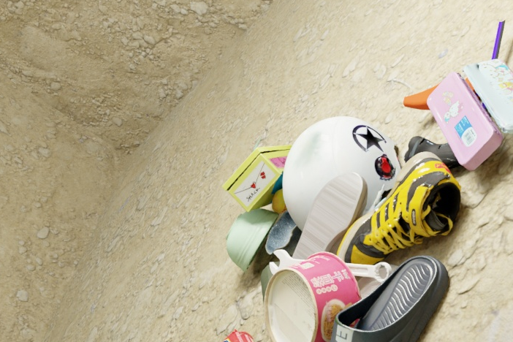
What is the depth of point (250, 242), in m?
1.429
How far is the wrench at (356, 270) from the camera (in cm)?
108.2
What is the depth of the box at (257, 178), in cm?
146.9
